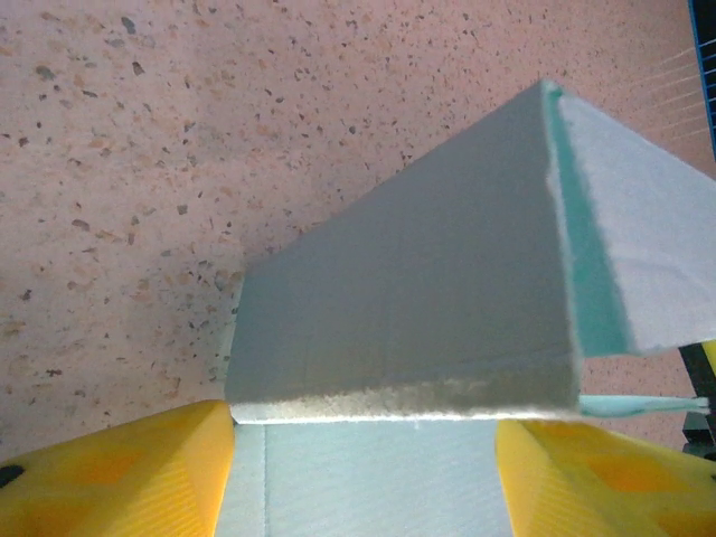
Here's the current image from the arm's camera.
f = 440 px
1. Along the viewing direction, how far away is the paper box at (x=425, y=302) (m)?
That's 0.07 m.
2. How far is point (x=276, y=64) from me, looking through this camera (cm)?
Around 15 cm.
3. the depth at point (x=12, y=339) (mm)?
Maybe 98 mm.
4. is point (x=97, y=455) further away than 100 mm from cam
nope
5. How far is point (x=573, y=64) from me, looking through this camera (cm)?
About 30 cm from the camera.
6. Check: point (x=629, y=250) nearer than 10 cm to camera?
yep
